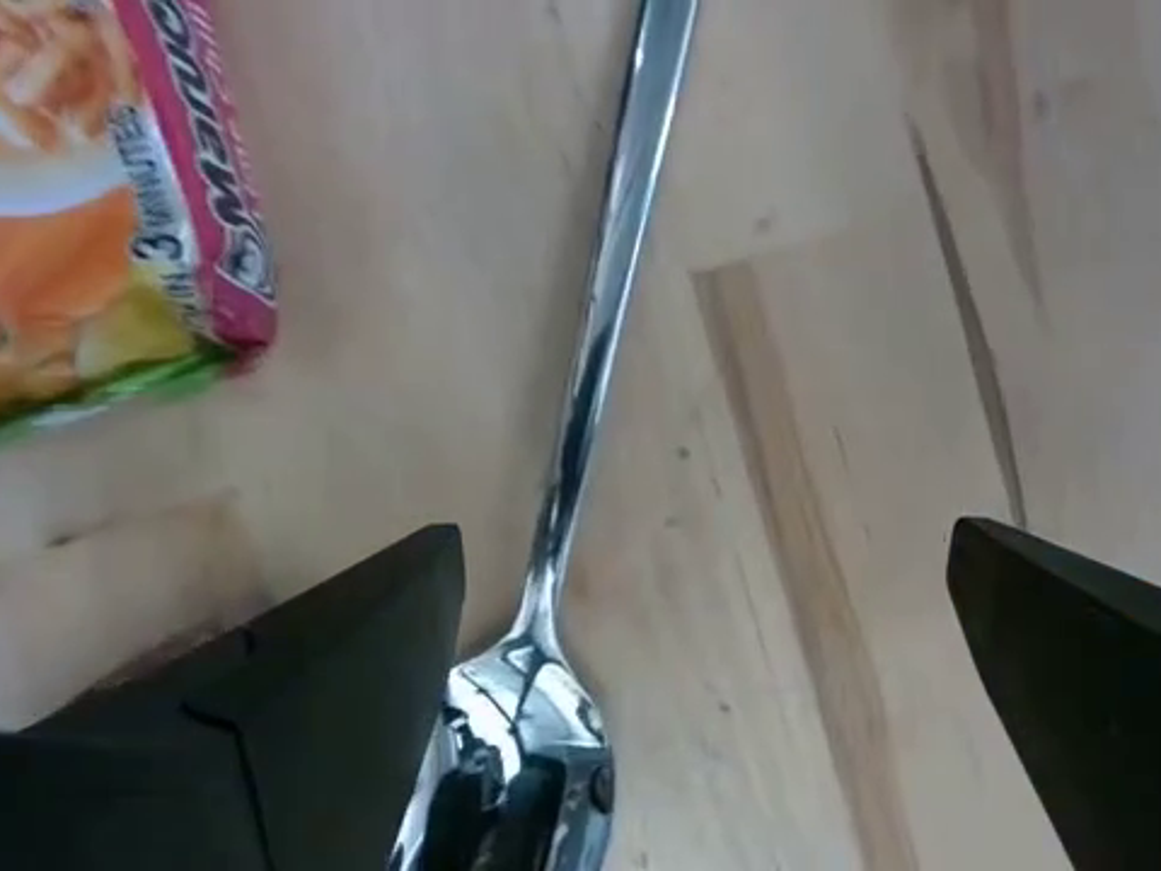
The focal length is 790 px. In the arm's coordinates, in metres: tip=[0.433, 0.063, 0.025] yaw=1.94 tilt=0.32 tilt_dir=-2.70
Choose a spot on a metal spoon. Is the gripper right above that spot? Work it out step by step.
Metal spoon: at (513, 797)
Spot straight below the gripper: (716, 527)
Gap right in the image: about -0.032 m
Gap up in the image: about -0.039 m
Image right, in the arm's axes = (cos(yaw), sin(yaw)) = (cos(1.94), sin(1.94)) = (-0.361, 0.933)
Image up, in the arm's axes = (-sin(yaw), cos(yaw)) = (-0.933, -0.361)
Move = gap right * image right + gap up * image up = -0.032 * (-0.361, 0.933) + (-0.039) * (-0.933, -0.361) = (0.048, -0.016) m
New position = tip + move = (0.433, 0.063) + (0.048, -0.016) = (0.481, 0.047) m
Distance to move = sqrt(0.048^2 + (-0.016)^2) = 0.051 m
Lined up (within 0.02 m)? 0.051 >= 0.02, so no
